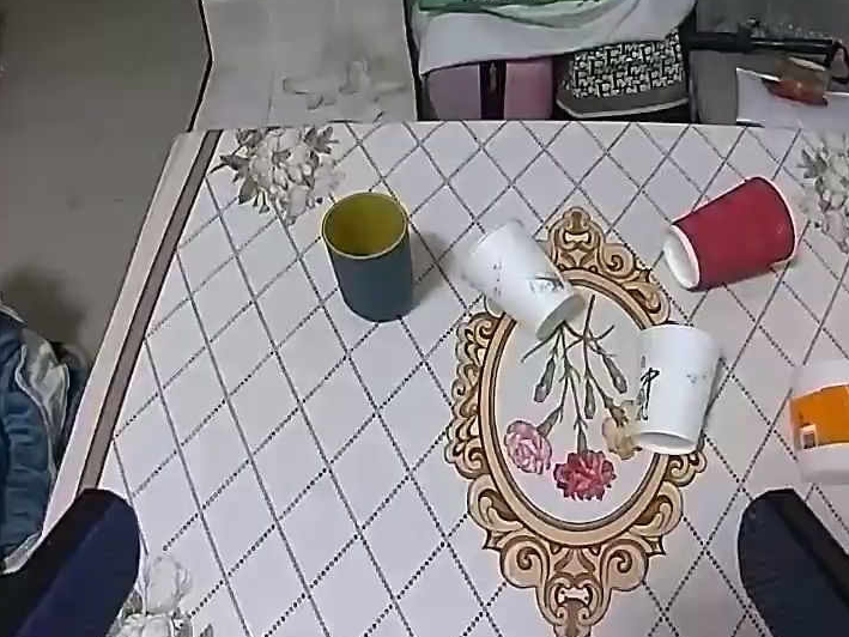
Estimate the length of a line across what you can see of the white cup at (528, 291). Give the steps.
Real span ≈ 10.3 cm
Endpoints: (481, 237), (560, 329)
Span in the image = √((560 − 481)² + (329 − 237)²) = 121 px
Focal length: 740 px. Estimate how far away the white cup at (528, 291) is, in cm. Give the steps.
Depth = focal length × real span ÷ span in the image = 740 × 10.3 ÷ 121 = 63.0 cm
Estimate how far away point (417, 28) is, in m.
1.356
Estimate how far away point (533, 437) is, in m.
0.582
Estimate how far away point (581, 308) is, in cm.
65.1
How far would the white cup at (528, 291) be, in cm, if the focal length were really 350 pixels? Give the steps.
Depth = focal length × real span ÷ span in the image = 350 × 10.3 ÷ 121 = 29.8 cm
